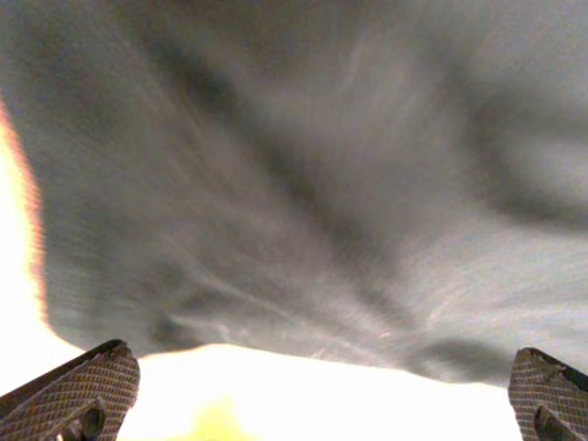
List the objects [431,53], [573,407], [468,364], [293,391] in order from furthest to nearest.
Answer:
[293,391] > [468,364] > [431,53] > [573,407]

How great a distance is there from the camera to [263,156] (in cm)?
12.7

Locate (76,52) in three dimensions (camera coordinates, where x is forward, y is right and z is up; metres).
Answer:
(0.110, -0.058, 0.045)

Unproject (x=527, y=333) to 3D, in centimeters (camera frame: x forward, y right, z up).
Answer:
(17.8, 11.0, -5.3)

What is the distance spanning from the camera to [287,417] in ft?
0.833

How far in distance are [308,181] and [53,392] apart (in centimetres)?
8.8

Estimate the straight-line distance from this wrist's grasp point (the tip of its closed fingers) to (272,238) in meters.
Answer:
0.063

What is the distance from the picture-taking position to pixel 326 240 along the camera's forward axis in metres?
0.149

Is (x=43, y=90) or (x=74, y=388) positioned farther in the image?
(x=43, y=90)

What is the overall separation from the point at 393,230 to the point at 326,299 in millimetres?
47

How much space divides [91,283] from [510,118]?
173 millimetres

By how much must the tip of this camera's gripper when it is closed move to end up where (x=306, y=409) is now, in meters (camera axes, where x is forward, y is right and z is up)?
(0.149, 0.002, -0.083)

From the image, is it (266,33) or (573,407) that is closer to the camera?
(573,407)

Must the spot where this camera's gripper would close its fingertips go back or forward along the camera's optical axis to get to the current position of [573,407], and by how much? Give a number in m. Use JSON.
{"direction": "back", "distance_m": 0.026}

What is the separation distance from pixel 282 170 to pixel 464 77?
2.38 inches

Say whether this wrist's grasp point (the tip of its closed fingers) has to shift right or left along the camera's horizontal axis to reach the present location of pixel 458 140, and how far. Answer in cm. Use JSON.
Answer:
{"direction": "right", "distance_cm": 4.4}

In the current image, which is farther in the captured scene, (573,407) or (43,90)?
(43,90)

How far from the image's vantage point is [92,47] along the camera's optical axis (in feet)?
0.358

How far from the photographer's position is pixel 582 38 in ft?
0.312

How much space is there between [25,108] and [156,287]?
83 mm

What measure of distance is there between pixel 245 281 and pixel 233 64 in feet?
0.294

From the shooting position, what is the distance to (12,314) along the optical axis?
7.72 inches

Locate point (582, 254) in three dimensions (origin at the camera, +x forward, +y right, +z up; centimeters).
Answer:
(14.3, 11.0, -1.3)

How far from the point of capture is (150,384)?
23.7 centimetres

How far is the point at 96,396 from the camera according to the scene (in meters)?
0.083

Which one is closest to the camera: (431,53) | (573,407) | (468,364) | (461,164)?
(573,407)

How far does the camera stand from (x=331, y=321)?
0.182 m
